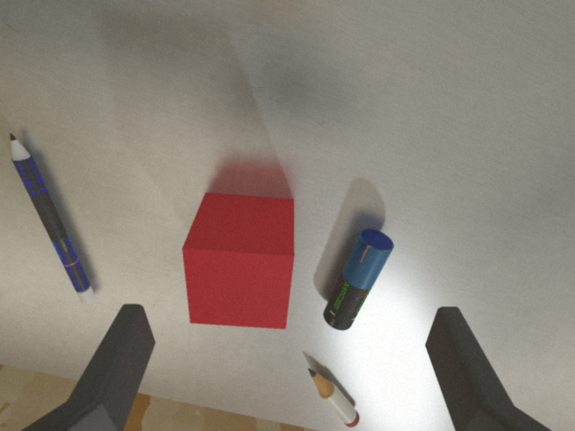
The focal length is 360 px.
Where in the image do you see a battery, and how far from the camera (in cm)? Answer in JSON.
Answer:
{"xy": [358, 278], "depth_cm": 21.0}

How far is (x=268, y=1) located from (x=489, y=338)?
270 millimetres

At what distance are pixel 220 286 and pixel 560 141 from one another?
0.615 feet

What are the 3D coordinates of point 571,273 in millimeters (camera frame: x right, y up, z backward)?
(185, -38, -232)

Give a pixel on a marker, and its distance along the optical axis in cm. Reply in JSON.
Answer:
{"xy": [335, 400], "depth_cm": 29.3}

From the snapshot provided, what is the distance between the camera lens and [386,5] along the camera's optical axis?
151 millimetres

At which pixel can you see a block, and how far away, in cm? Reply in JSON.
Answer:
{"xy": [240, 261], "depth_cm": 16.4}

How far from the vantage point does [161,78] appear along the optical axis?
0.168 m

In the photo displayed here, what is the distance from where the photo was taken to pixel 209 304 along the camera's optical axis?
180 mm

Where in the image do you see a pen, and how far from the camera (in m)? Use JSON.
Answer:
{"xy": [50, 219], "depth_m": 0.204}

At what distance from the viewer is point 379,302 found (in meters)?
0.249

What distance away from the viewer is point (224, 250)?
0.161 m

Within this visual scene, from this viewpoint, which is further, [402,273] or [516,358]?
[516,358]

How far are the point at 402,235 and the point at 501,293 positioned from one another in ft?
0.294

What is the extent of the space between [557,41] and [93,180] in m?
0.239

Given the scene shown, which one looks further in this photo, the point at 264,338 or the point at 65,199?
the point at 264,338

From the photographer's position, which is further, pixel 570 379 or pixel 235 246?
pixel 570 379

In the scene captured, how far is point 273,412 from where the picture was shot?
0.331 m

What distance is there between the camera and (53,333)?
272 millimetres

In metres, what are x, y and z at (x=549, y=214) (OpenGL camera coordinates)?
(0.153, 0.001, -0.207)

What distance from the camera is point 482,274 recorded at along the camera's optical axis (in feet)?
0.768
